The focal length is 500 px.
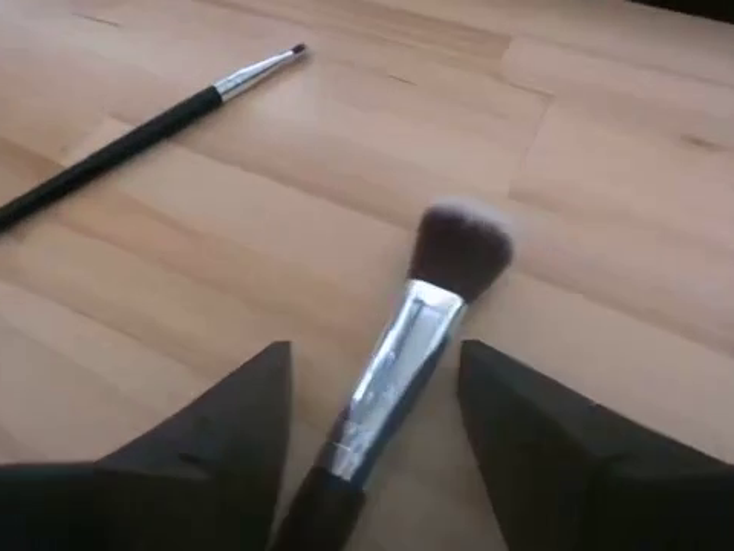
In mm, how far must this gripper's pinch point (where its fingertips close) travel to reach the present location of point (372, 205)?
35

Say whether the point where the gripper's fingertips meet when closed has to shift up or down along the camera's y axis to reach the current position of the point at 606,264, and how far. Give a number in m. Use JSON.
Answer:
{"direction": "up", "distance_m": 0.022}

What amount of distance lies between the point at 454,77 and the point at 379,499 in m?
0.105

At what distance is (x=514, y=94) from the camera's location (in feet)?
0.428

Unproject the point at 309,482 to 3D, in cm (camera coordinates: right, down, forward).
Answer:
(-1.0, 3.4, 8.2)

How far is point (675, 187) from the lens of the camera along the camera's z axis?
4.63 inches

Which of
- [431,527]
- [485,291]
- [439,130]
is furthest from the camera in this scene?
[439,130]

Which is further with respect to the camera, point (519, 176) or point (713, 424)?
point (519, 176)

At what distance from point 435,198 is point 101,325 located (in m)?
0.076

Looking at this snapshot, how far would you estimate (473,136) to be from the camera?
123 millimetres

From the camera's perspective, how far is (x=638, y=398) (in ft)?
0.308

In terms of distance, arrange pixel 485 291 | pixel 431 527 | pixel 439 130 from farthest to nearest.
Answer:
pixel 439 130 → pixel 485 291 → pixel 431 527

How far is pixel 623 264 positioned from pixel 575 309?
0.053ft

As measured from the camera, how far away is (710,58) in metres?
0.139

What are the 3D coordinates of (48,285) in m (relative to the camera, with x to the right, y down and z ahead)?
(-0.067, 0.002, 0.100)

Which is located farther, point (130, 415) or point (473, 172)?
point (473, 172)

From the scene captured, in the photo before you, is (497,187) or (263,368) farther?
(497,187)

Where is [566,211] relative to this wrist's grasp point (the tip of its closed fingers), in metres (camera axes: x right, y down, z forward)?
(0.041, -0.033, 0.004)

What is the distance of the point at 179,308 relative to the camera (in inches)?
3.89

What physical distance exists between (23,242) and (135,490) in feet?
0.310

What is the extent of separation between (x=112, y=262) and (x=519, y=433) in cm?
8.7

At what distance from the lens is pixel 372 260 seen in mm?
106

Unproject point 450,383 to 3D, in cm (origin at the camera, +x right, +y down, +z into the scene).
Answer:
(1.6, 2.0, 9.5)

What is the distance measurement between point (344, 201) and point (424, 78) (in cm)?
4.5

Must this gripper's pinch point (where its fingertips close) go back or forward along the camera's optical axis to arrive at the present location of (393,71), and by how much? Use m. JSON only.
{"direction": "forward", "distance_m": 0.024}

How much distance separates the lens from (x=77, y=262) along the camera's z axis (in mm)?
103

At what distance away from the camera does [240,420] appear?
0.068 meters
